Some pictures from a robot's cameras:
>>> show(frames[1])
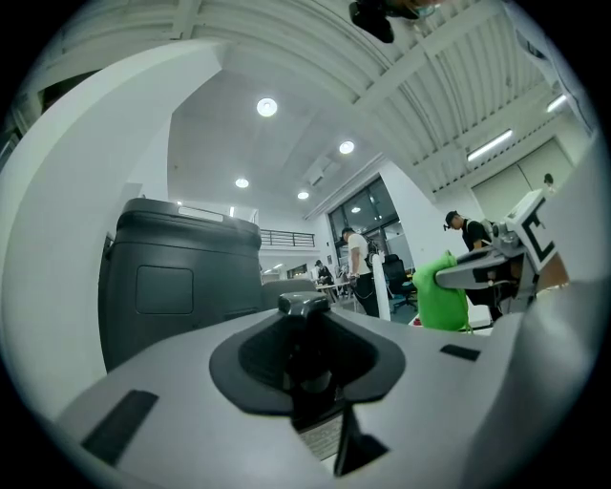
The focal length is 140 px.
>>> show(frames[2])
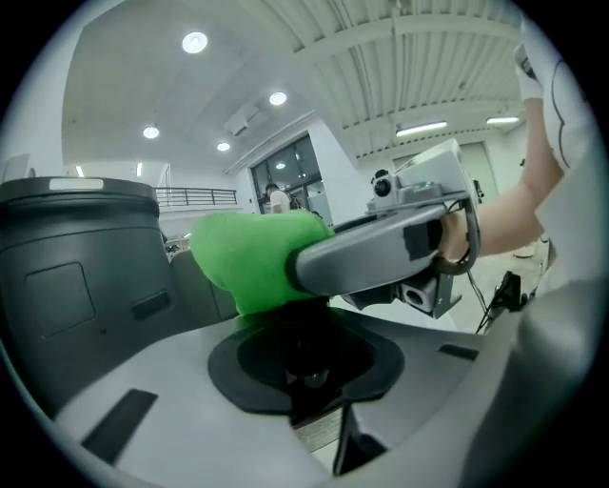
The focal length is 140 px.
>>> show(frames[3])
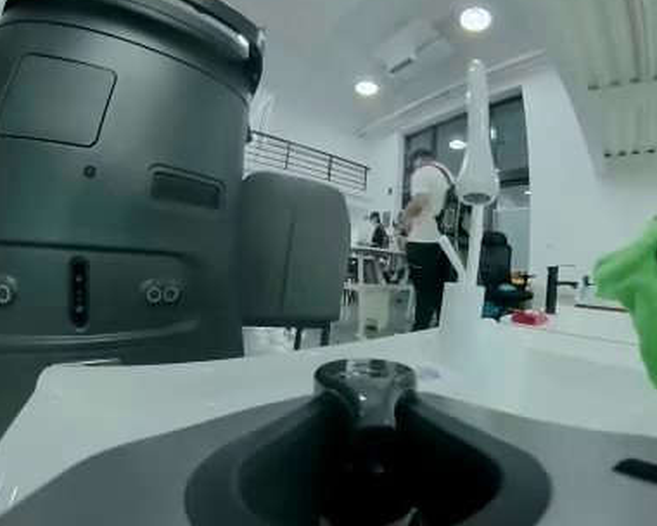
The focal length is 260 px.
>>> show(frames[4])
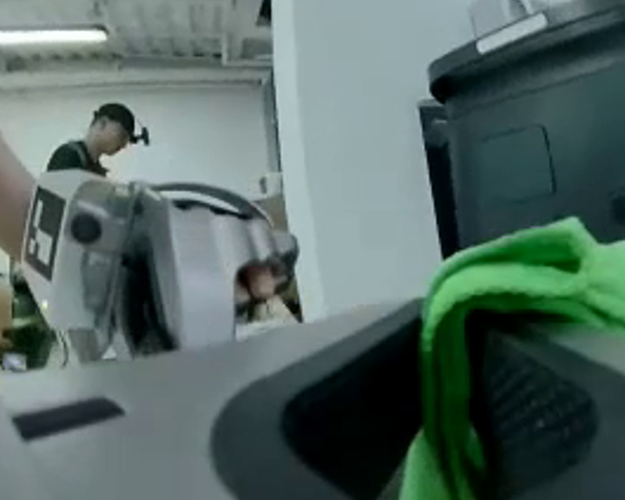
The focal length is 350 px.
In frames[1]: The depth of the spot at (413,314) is 1.8 m.
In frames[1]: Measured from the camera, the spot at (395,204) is 4.1 m away.
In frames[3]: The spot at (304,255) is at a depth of 0.7 m.
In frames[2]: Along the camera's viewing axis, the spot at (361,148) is 3.3 m out.
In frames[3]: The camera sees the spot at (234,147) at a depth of 0.5 m.
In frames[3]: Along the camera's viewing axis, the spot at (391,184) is 6.1 m out.
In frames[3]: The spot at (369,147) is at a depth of 6.6 m.
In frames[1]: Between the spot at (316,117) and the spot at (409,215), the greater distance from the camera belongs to the spot at (409,215).
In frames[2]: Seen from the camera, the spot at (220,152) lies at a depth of 4.7 m.
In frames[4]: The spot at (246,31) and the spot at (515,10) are 2.3 m apart.
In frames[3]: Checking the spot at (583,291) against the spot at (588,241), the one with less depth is the spot at (583,291).
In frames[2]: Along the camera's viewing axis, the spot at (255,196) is 5.9 m out.
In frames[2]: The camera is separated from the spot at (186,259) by 0.5 m.
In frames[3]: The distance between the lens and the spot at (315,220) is 0.7 m.
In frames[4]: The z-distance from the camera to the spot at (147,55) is 3.5 m.
